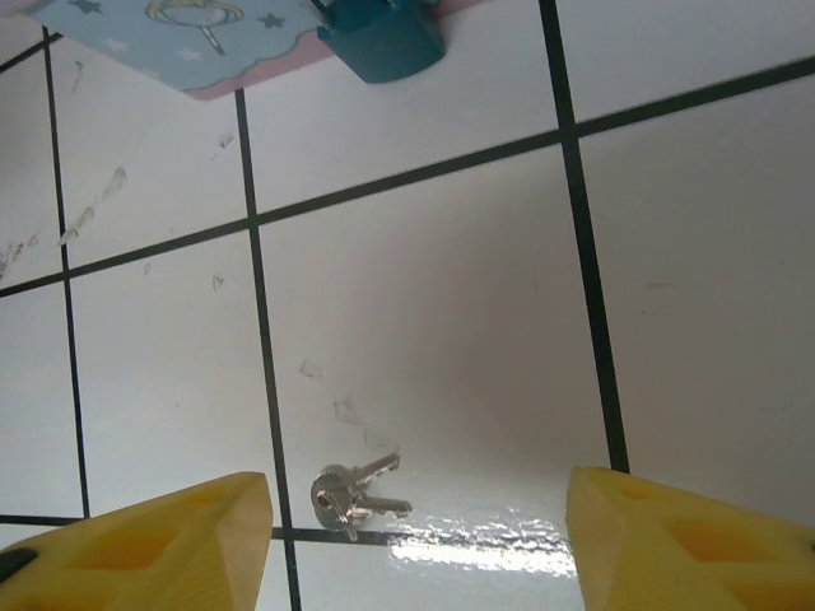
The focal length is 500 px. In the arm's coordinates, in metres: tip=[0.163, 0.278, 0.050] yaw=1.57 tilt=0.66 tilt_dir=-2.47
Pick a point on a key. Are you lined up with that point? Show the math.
Key: at (350, 490)
Going straight down, the gripper lands at: (487, 447)
Error right in the picture ~ -0.041 m
Error up in the picture ~ -0.016 m
Picture right, in the arm's axes = (cos(yaw), sin(yaw)) = (cos(1.57), sin(1.57)) = (0.001, 1.000)
Picture up, in the arm's axes = (-sin(yaw), cos(yaw)) = (-1.000, 0.001)
Move = error right * picture right + error up * picture up = -0.041 * (0.001, 1.000) + (-0.016) * (-1.000, 0.001) = (0.016, -0.041) m
New position = tip + move = (0.163, 0.278) + (0.016, -0.041) = (0.179, 0.237) m
Distance to move = sqrt(0.016**2 + (-0.041)**2) = 0.044 m
Lined up (within 0.02 m)? 0.044 >= 0.02, so no
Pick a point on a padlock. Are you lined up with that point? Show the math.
Padlock: at (382, 38)
Going straight down, the gripper lands at: (487, 447)
Error right in the picture ~ -0.016 m
Error up in the picture ~ 0.102 m
Picture right, in the arm's axes = (cos(yaw), sin(yaw)) = (cos(1.57), sin(1.57)) = (0.001, 1.000)
Picture up, in the arm's axes = (-sin(yaw), cos(yaw)) = (-1.000, 0.001)
Move = error right * picture right + error up * picture up = -0.016 * (0.001, 1.000) + 0.102 * (-1.000, 0.001) = (-0.102, -0.016) m
New position = tip + move = (0.163, 0.278) + (-0.102, -0.016) = (0.061, 0.262) m
Distance to move = sqrt((-0.102)**2 + (-0.016)**2) = 0.103 m
Lined up (within 0.02 m)? 0.103 >= 0.02, so no
